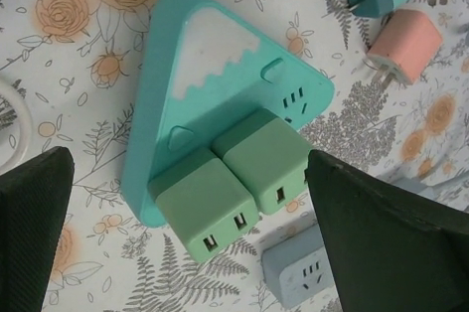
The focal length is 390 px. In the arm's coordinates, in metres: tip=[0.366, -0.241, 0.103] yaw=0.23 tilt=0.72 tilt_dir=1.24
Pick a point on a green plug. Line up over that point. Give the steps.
Green plug: at (262, 150)
Spot straight below the gripper: (134, 109)
Offset right in the picture ~ 0.056 m
Offset up in the picture ~ -0.018 m
Picture right, in the arm's axes = (cos(yaw), sin(yaw)) = (cos(0.23), sin(0.23)) = (0.974, 0.228)
Picture up, in the arm's axes = (-sin(yaw), cos(yaw)) = (-0.228, 0.974)
Move = offset right * picture right + offset up * picture up = 0.056 * (0.974, 0.228) + (-0.018) * (-0.228, 0.974) = (0.059, -0.005) m
New position = tip + move = (0.366, -0.241) + (0.059, -0.005) = (0.425, -0.246) m
Length of the move = sqrt(0.059**2 + (-0.005)**2) = 0.059 m
Lined up already (within 0.02 m)? 0.059 >= 0.02, so no
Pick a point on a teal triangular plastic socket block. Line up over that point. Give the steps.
Teal triangular plastic socket block: at (179, 120)
Spot straight below the gripper: (134, 109)
Offset right in the picture ~ 0.018 m
Offset up in the picture ~ -0.002 m
Picture right, in the arm's axes = (cos(yaw), sin(yaw)) = (cos(0.23), sin(0.23)) = (0.974, 0.228)
Picture up, in the arm's axes = (-sin(yaw), cos(yaw)) = (-0.228, 0.974)
Move = offset right * picture right + offset up * picture up = 0.018 * (0.974, 0.228) + (-0.002) * (-0.228, 0.974) = (0.018, 0.002) m
New position = tip + move = (0.366, -0.241) + (0.018, 0.002) = (0.384, -0.239) m
Length of the move = sqrt(0.018**2 + 0.002**2) = 0.018 m
Lined up already (within 0.02 m)? 0.018 < 0.02, so yes
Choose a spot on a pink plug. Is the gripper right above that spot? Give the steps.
Pink plug: at (408, 42)
Spot straight below the gripper: (134, 109)
Offset right in the picture ~ 0.208 m
Offset up in the picture ~ 0.026 m
Picture right, in the arm's axes = (cos(yaw), sin(yaw)) = (cos(0.23), sin(0.23)) = (0.974, 0.228)
Picture up, in the arm's axes = (-sin(yaw), cos(yaw)) = (-0.228, 0.974)
Move = offset right * picture right + offset up * picture up = 0.208 * (0.974, 0.228) + 0.026 * (-0.228, 0.974) = (0.197, 0.073) m
New position = tip + move = (0.366, -0.241) + (0.197, 0.073) = (0.563, -0.168) m
Length of the move = sqrt(0.197**2 + 0.073**2) = 0.210 m
Lined up (within 0.02 m)? 0.210 >= 0.02, so no
